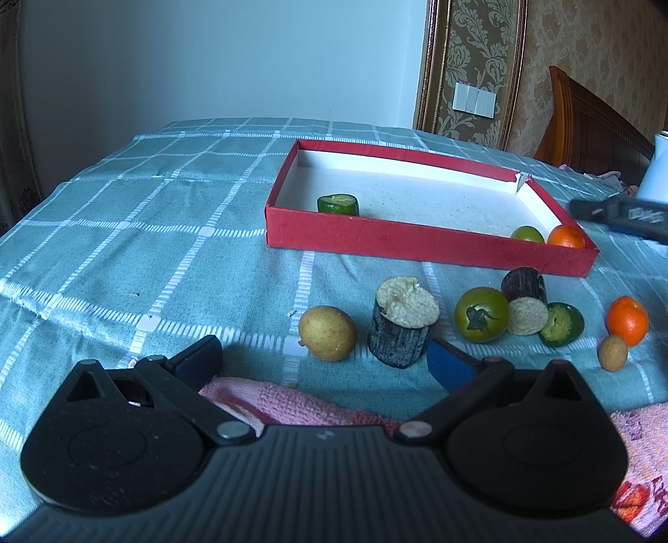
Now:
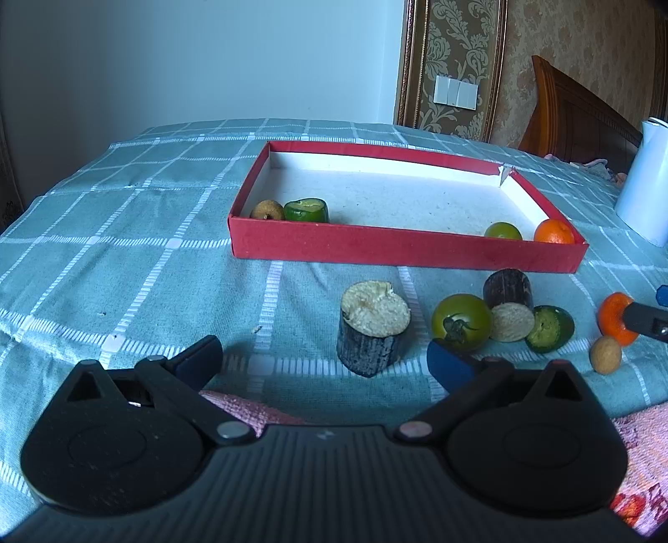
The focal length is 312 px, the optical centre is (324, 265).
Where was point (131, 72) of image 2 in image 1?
[155, 66]
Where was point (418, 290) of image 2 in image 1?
[441, 285]
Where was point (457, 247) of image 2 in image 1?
[478, 246]
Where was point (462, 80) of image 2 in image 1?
[481, 88]
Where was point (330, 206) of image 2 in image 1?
[360, 202]
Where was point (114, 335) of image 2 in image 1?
[149, 315]
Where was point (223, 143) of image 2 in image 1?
[248, 139]
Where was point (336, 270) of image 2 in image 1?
[365, 262]
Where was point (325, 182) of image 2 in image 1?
[352, 182]
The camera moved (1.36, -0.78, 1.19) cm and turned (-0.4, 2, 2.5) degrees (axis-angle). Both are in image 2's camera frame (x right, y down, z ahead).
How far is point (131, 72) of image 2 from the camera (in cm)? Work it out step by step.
Same point in image 1: (155, 66)
Lens distortion: too large to triangulate
Depth by eye ≈ 58.9 cm
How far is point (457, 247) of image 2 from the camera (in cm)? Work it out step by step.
Same point in image 1: (478, 246)
Lens distortion: too large to triangulate
Depth by eye ≈ 20.7 cm
